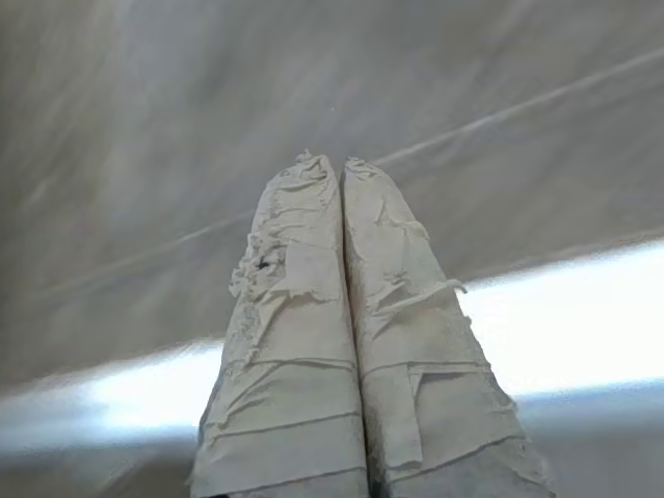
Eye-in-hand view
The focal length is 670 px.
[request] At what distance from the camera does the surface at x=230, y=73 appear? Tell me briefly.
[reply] The camera is separated from the surface at x=230, y=73 by 0.390m.
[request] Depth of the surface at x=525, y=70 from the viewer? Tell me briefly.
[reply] The camera is separated from the surface at x=525, y=70 by 0.270m.
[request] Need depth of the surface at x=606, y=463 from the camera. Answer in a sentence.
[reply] The picture puts the surface at x=606, y=463 at a depth of 0.231m.
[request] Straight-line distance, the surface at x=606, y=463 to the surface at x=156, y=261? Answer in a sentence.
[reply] The distance from the surface at x=606, y=463 to the surface at x=156, y=261 is 0.265m.
